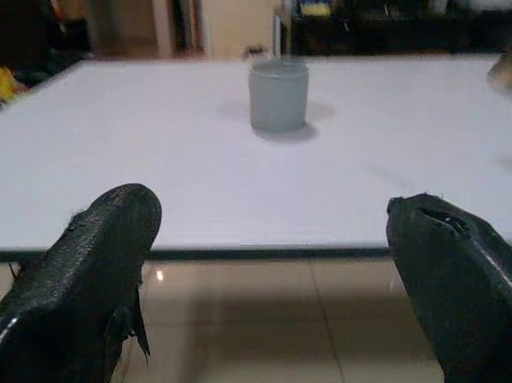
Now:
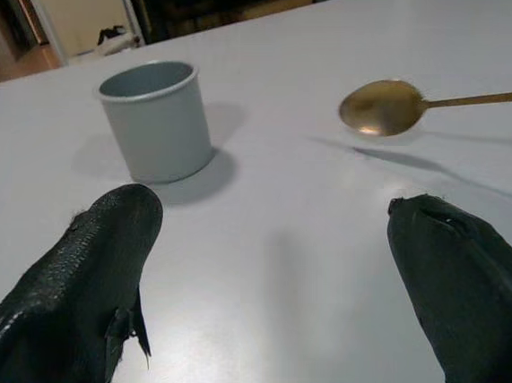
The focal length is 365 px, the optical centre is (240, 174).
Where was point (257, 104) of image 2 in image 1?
[347, 108]
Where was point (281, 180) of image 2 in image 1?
[342, 147]
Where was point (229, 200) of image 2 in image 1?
[305, 148]
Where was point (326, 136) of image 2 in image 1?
[386, 134]
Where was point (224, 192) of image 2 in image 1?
[303, 144]
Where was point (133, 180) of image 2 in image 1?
[248, 126]
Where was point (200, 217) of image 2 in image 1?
[283, 150]
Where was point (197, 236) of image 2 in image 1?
[278, 158]
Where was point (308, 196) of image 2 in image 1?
[355, 158]
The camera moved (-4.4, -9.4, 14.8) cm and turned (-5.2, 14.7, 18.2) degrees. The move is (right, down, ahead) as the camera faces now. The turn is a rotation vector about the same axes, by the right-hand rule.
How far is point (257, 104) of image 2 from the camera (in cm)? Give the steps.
In image 1: (347, 108)
Lens distortion: small
Without the rotation = (347, 108) rotated by (5.2, -14.7, -18.2) degrees = (223, 61)
Parallax in y = 61 - 104 = -43 px
Pixels from centre = 61 - 174 = -113 px
Depth = (focal length * move down - pixels from centre * move ahead) / parallax = (365 * (-9.4) - (-113) * 14.8) / (-43) = (-3431 - (-1672.4)) / (-43) = -1758.6 / (-43) = 40.9 cm
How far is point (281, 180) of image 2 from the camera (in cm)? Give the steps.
In image 1: (342, 147)
Lens distortion: small
Without the rotation = (342, 147) rotated by (5.2, -14.7, -18.2) degrees = (230, 100)
Parallax in y = 100 - 180 = -80 px
Pixels from centre = 100 - 174 = -74 px
Depth = (focal length * move down - pixels from centre * move ahead) / parallax = (365 * (-9.4) - (-74) * 14.8) / (-80) = (-3431 - (-1095.2)) / (-80) = -2335.8 / (-80) = 29.2 cm
